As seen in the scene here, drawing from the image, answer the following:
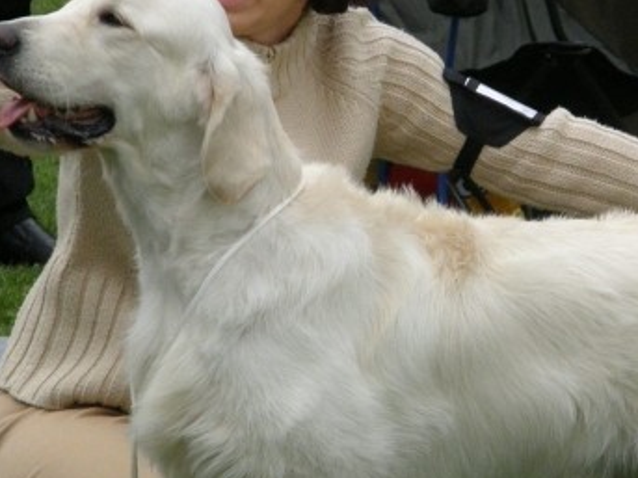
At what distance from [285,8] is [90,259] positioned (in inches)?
19.0

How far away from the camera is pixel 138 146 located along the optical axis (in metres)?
5.94

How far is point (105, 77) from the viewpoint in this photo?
5787 millimetres

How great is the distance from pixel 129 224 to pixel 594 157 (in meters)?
1.03

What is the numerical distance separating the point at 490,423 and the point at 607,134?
0.90 metres

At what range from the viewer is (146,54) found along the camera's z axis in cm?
581

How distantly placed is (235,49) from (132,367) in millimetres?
524

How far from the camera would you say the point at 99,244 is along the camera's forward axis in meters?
6.90

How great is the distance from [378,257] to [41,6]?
662 inches

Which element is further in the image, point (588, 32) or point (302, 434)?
point (588, 32)

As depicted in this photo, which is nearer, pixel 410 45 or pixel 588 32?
pixel 410 45

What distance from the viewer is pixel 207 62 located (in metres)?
5.86

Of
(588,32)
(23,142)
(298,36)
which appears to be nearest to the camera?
(23,142)

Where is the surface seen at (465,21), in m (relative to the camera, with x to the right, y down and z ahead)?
(0.46, -0.68, 14.31)

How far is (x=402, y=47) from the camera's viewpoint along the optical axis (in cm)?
701

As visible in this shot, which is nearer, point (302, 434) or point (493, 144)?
point (302, 434)

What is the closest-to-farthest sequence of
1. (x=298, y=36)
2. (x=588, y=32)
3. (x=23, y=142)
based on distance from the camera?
(x=23, y=142) < (x=298, y=36) < (x=588, y=32)

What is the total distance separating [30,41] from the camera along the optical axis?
5677 millimetres

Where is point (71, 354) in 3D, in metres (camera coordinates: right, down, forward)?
(-0.38, 0.18, 6.98)

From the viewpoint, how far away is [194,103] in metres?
5.89

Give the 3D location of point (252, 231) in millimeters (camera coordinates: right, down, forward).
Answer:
(-88, -10, 6026)

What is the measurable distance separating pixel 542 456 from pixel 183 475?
0.53 metres

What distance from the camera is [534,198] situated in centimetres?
706
